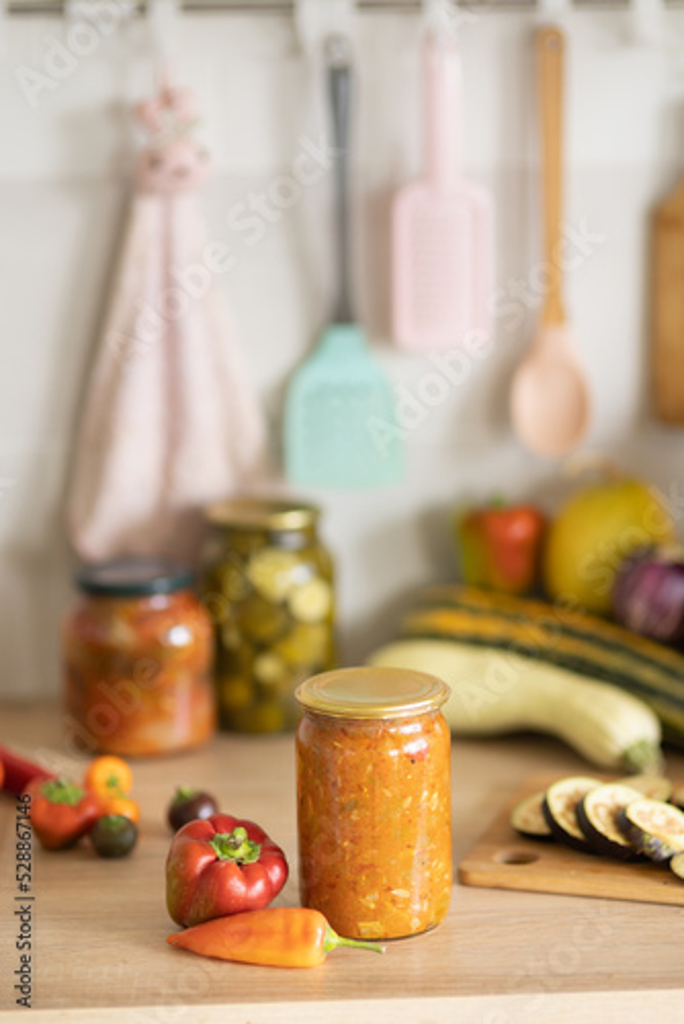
Query: The pink hanging towel or the green pickled cucumber in jar bigger?
Result: pink hanging towel
Query: Could you tell me the width of the green pickled cucumber in jar (meters)? Leave out the unit.
Result: 0.09
Query: Decide: the glass jar with orange spread at <375, 801> or the wooden spoon, larger in actual size.
Result: wooden spoon
Query: For the glass jar with orange spread at <375, 801>, is its width over 0.05 meters? Write 1 for yes and 0 for no.
Result: 1
Query: I want to know how far the glass jar with orange spread at <375, 801> is from the camera. (Unit: meters) Leave out the unit.
Result: 1.15
Query: Length of the teal spatula at <343, 359> (meters)? Leave out the unit.
Result: 0.33
